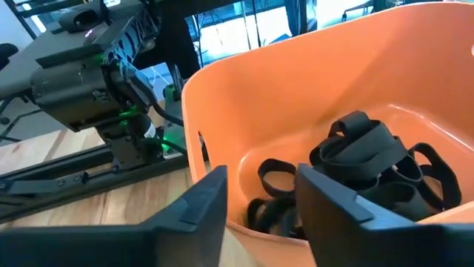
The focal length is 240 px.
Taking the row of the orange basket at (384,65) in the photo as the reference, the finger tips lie below it.
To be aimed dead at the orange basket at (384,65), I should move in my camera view up.
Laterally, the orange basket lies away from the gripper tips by 6.0 inches right.
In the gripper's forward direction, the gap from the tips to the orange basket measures 7.4 inches.
